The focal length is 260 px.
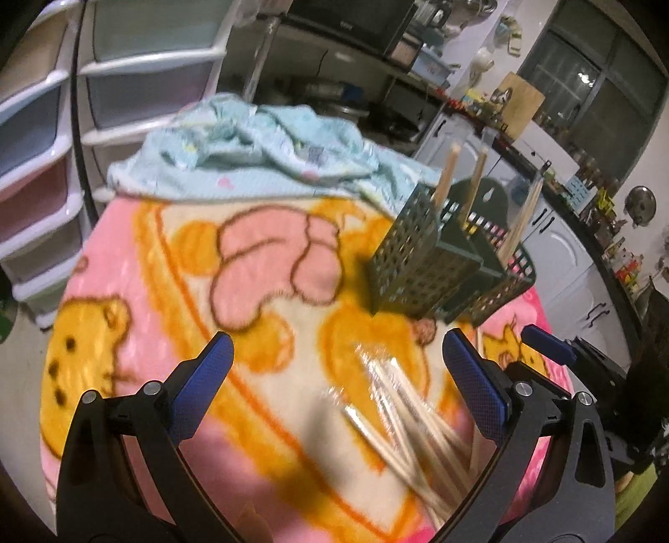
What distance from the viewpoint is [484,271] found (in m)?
0.220

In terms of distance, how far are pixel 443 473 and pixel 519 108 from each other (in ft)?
6.709

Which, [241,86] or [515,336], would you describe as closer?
[515,336]

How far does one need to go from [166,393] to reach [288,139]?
0.397 metres

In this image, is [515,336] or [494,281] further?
[515,336]

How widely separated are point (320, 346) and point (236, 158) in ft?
0.844

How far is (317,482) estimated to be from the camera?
0.139 m

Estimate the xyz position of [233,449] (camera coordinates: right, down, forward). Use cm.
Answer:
(-7.0, 12.8, 13.6)

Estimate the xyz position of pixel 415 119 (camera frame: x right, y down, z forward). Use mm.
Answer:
(483, -869, 1305)

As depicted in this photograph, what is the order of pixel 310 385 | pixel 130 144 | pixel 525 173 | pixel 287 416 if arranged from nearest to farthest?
pixel 287 416, pixel 310 385, pixel 130 144, pixel 525 173

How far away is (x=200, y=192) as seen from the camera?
26.3 cm

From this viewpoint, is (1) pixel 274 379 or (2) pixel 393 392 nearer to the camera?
(1) pixel 274 379

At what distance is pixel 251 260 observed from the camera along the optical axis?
0.244m

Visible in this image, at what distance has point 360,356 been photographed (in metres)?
0.223

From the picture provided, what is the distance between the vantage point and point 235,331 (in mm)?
194

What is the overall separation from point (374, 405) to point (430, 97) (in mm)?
1529

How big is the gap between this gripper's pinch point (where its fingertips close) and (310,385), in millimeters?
87

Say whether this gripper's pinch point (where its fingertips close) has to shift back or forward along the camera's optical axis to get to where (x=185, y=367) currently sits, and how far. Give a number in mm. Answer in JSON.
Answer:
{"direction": "back", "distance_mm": 54}

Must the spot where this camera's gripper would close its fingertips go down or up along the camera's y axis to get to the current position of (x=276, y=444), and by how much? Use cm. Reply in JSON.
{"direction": "down", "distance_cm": 9.4}

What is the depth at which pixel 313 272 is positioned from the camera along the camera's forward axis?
10.38 inches

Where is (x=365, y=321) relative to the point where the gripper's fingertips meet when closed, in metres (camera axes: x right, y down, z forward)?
(0.031, 0.020, 0.119)

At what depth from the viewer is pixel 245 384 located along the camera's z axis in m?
0.170

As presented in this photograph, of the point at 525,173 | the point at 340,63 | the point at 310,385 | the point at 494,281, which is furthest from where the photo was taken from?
the point at 525,173

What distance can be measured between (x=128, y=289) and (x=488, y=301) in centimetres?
37.7

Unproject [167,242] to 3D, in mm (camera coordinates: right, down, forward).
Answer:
(-163, -23, 215)

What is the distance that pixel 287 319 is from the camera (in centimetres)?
21.9

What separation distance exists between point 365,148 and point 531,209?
276 mm
